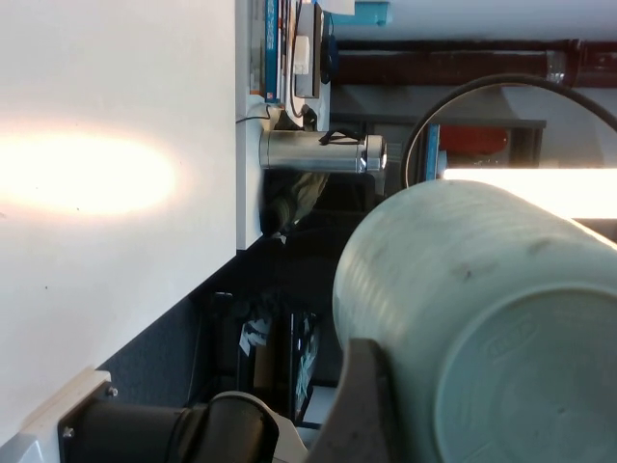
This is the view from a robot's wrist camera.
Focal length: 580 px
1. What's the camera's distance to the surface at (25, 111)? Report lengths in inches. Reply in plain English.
From the look of it, the surface at (25, 111) is 17 in from the camera.
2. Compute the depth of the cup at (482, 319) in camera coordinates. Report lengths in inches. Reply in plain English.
The cup at (482, 319) lies at roughly 4 in from the camera.
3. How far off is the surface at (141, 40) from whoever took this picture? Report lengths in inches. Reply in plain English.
Looking through the camera, the surface at (141, 40) is about 25 in away.
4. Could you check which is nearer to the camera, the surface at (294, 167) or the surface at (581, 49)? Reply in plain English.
Looking at the surface at (294, 167) and the surface at (581, 49), what sits nearer the lens is the surface at (294, 167).
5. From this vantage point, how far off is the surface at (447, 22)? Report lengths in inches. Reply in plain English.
The distance between the camera and the surface at (447, 22) comes out to 119 in.
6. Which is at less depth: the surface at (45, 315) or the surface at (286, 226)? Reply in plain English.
Between the surface at (45, 315) and the surface at (286, 226), the one that comes first in depth is the surface at (45, 315).
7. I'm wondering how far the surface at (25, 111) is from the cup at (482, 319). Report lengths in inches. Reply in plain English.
The actual distance between the cup at (482, 319) and the surface at (25, 111) is close to 17 in.
